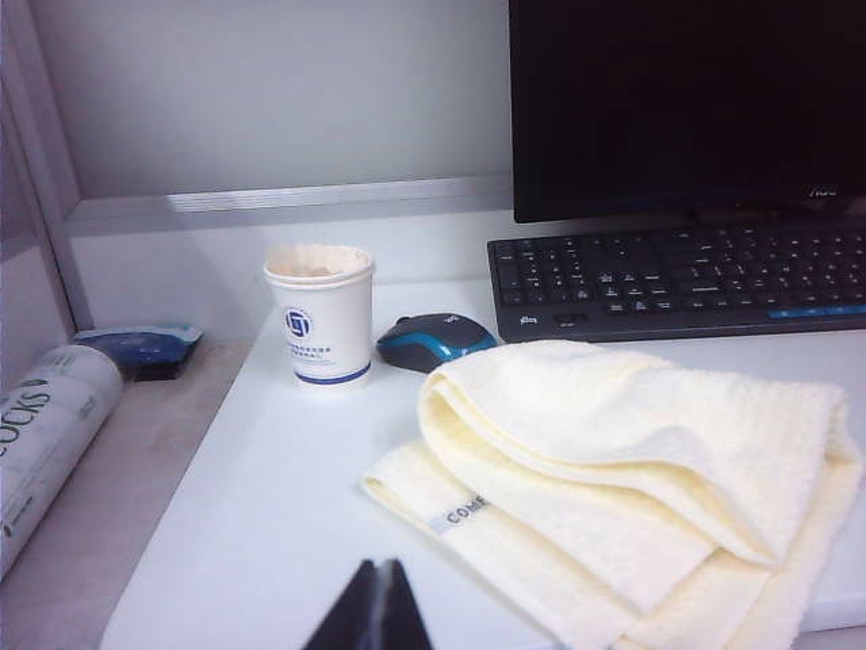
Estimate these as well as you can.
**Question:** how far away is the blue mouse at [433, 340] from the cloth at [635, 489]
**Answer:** 19.8 cm

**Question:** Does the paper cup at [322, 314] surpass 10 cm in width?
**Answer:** no

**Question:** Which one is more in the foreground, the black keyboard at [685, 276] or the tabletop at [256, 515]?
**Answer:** the tabletop

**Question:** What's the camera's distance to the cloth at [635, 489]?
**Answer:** 28.7 cm

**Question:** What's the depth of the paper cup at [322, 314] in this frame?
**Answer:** 39.7 cm

